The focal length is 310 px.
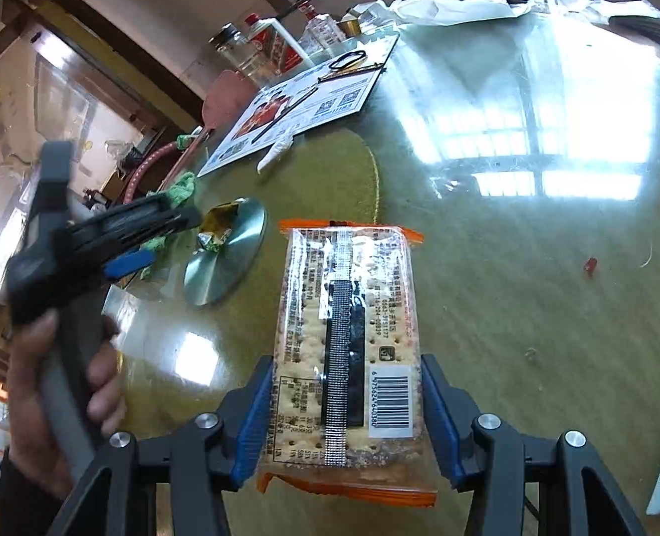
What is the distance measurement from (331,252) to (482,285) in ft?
0.263

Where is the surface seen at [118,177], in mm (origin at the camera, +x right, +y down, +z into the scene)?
(-1033, -456, 1194)

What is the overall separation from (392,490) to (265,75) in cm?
72.1

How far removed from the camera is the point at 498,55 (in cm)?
20.7

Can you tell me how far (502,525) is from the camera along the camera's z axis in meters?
0.037

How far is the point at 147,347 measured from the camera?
0.306 meters

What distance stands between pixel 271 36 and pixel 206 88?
1.312 metres

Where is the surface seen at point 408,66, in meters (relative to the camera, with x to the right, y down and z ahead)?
(0.080, -0.217, 0.268)

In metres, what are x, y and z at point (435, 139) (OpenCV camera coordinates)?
(0.076, -0.095, 0.202)

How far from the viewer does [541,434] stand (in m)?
0.094

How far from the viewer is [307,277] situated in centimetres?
12.5

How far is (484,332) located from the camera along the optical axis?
0.436ft

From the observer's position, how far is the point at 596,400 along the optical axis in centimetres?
8.5

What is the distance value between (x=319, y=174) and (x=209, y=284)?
0.137m

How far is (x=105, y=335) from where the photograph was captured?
0.485 feet

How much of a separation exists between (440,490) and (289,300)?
0.366 ft

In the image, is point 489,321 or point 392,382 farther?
point 489,321

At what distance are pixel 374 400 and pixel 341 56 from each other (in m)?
0.457

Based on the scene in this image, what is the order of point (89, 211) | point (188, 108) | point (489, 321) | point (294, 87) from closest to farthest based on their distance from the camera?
point (489, 321)
point (294, 87)
point (89, 211)
point (188, 108)

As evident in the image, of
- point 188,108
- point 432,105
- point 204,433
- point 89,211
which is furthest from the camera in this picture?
point 188,108

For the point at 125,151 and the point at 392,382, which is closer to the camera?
the point at 392,382

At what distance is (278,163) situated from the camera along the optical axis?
0.987 feet

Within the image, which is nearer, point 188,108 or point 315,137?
point 315,137
